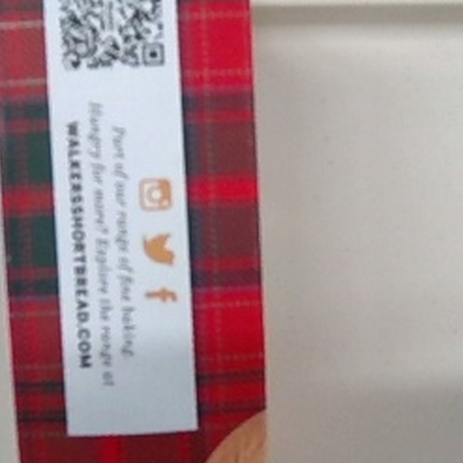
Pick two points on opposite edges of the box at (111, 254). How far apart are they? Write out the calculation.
True size ≈ 3.6 cm
Edges: (6, 261), (256, 246)
Size in pixels = √((256 - 6)² + (261 - 246)²) = 250 px
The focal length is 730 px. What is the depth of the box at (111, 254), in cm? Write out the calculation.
Depth = focal length × true size / size in pixels = 730 × 3.6 / 250 = 10.5 cm
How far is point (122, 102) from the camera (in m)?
0.102
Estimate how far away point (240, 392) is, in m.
0.106
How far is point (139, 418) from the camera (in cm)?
10.6
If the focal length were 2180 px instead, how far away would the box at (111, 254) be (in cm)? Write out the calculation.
Depth = focal length × true size / size in pixels = 2180 × 3.6 / 250 = 31.4 cm
